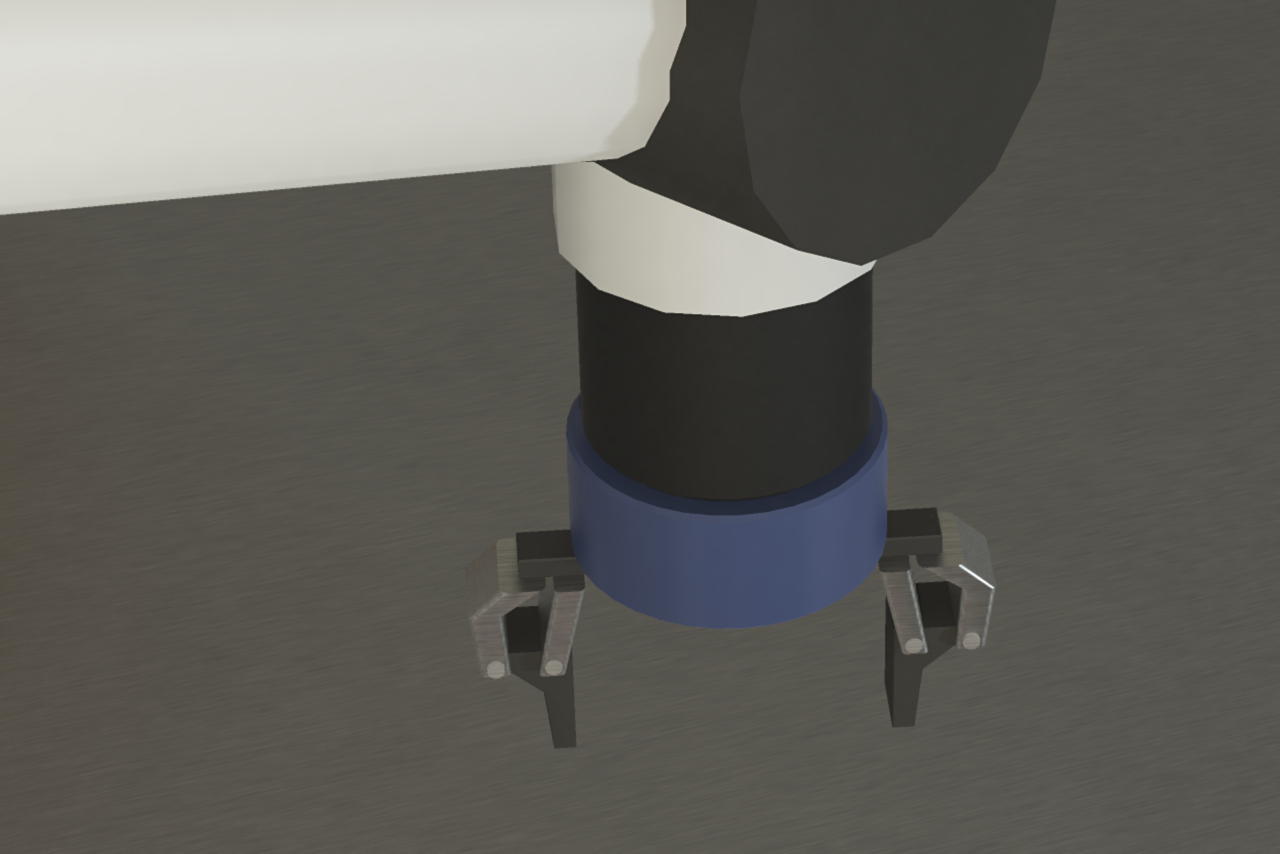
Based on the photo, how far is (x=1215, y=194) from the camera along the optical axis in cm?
243.3

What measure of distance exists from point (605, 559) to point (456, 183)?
1.340m

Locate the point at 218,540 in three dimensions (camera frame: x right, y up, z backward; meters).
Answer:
(-0.196, -0.053, -2.032)

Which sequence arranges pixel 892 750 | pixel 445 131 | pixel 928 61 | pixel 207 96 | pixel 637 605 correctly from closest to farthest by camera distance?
pixel 207 96, pixel 445 131, pixel 928 61, pixel 637 605, pixel 892 750

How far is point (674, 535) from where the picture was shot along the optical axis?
1.079m

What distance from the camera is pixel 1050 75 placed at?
102.08 inches

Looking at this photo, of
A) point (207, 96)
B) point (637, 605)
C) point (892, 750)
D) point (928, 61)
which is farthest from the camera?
point (892, 750)

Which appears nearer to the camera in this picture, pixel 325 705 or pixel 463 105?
pixel 463 105

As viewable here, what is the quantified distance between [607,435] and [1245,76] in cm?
157.4

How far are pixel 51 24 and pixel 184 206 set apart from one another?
5.077 ft

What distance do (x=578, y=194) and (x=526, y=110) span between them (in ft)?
0.311

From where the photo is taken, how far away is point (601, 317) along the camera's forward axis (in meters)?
1.062

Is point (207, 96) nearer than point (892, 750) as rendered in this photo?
Yes

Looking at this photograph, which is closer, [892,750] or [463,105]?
[463,105]

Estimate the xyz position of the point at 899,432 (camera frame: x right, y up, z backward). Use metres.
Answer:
(0.127, -0.003, -2.151)

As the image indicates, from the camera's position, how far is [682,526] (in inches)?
42.38

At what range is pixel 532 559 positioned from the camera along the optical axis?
3.675ft

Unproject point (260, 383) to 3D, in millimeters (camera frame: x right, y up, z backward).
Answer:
(-190, 22, -2186)

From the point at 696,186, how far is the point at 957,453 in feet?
3.768

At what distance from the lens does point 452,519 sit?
80.96 inches

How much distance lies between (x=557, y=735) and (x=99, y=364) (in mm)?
1088

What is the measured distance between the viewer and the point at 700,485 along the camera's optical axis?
1.073 m

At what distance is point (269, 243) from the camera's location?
234.4cm
